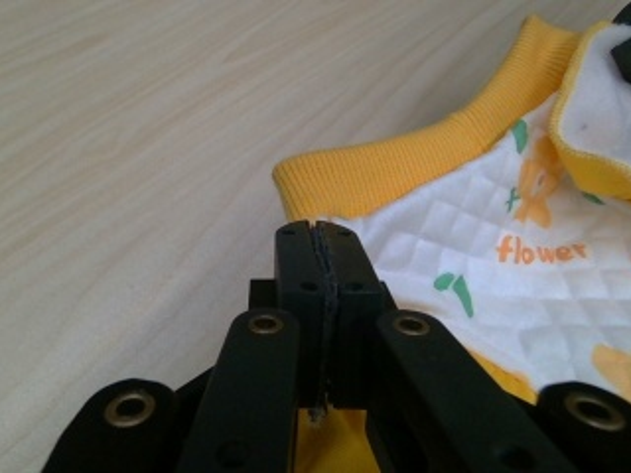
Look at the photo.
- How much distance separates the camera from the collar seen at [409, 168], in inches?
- about 4.8 inches
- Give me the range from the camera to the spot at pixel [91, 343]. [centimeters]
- about 14.8 centimeters
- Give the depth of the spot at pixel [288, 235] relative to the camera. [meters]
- about 0.099 meters
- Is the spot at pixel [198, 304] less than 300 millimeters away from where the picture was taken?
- yes
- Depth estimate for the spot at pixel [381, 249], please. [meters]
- about 0.112 meters
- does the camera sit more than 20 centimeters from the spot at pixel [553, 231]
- no
